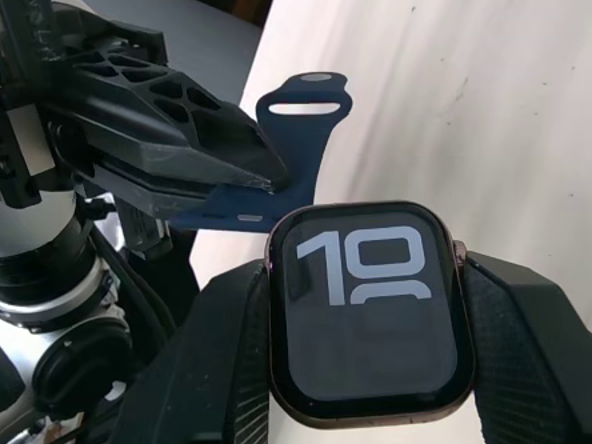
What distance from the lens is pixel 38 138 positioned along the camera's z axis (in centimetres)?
13.7

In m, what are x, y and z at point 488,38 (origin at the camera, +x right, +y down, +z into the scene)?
(0.083, -0.079, 0.221)

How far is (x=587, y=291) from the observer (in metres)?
0.14

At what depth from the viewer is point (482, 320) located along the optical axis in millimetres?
88

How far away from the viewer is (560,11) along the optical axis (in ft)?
0.60

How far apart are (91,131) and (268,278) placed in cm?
6.2

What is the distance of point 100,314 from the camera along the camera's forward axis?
0.31 m

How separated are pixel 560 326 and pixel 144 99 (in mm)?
93

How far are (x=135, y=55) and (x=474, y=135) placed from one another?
13.7 centimetres

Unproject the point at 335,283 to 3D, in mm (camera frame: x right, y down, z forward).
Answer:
(7, 11, 91)

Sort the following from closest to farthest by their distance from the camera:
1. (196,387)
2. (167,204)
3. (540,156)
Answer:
(196,387) → (167,204) → (540,156)

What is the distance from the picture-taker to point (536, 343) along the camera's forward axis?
6.6 centimetres

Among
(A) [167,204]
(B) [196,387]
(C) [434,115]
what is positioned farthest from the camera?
(C) [434,115]

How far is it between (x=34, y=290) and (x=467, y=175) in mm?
224

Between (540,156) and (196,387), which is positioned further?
(540,156)

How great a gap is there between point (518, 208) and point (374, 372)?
114mm

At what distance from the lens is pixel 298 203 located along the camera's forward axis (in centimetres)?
13.1

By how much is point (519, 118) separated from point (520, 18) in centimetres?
4.8

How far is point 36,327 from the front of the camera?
29.5cm

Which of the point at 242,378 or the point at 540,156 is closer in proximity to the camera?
the point at 242,378

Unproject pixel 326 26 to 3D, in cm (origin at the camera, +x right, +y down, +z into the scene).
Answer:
(2.6, -17.4, 45.9)

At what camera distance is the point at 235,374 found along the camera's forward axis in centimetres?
6.7
